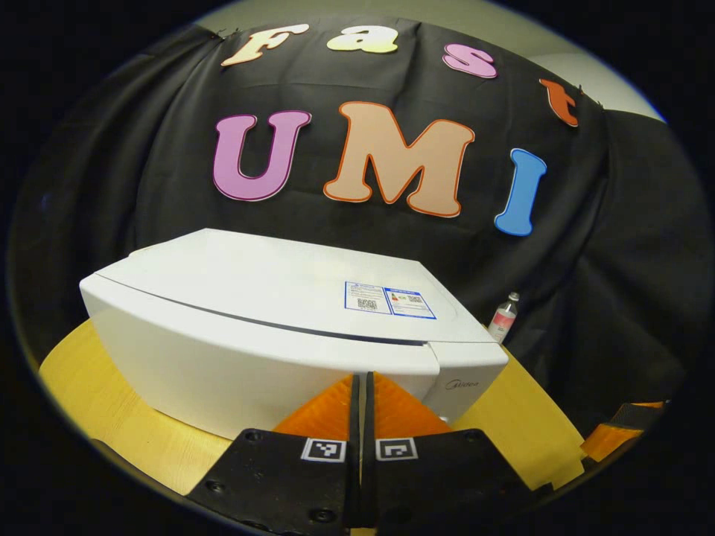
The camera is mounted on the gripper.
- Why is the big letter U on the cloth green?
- It isn't green; it's purple.
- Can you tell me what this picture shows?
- It shows my gripper in front of a white appliance on a yellowish wooden table, with colourful letters on a black cloth behind it.
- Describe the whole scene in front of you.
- A white, boxy appliance that looks like a microwave sits on a light wooden table, with a small clear bottle with a pink label near its right side. Behind it hangs a black cloth with colourful letters spelling "Fast UMI". My black and orange gripper fingers, marked with square black-and-white tags, reach in from the bottom of the round fisheye view.
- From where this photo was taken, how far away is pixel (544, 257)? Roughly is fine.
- It's 554mm away.
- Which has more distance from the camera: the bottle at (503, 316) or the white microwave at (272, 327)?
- That would be the bottle.
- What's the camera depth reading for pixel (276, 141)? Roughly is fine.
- Somewhere near 510mm.
